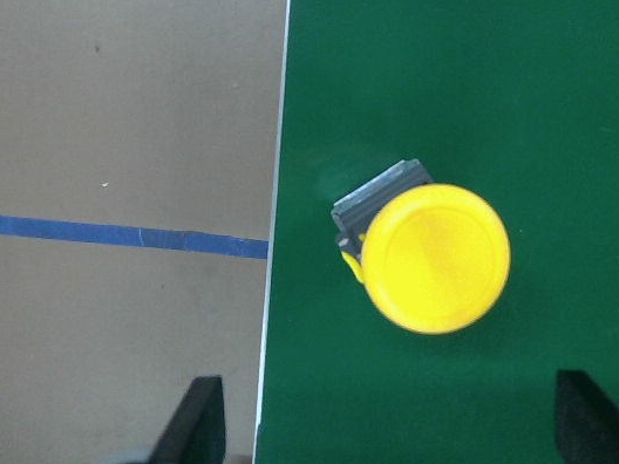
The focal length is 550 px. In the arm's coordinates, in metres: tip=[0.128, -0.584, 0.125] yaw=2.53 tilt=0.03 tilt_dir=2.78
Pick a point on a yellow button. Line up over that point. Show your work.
Yellow button: at (435, 250)
Spot straight below the gripper: (371, 319)
Error right in the picture ≈ 0.015 m
Error up in the picture ≈ 0.040 m
Picture right, in the arm's axes = (cos(yaw), sin(yaw)) = (cos(2.53), sin(2.53)) = (-0.819, 0.574)
Picture up, in the arm's axes = (-sin(yaw), cos(yaw)) = (-0.574, -0.819)
Move = error right · picture right + error up · picture up = 0.015 · (-0.819, 0.574) + 0.040 · (-0.574, -0.819) = (-0.035, -0.024) m
Target = tip + move = (0.128, -0.584) + (-0.035, -0.024) = (0.093, -0.608) m
Distance to move = √((-0.035)² + (-0.024)²) = 0.042 m
Lined up already (within 0.02 m)? 0.042 ≥ 0.02, so no
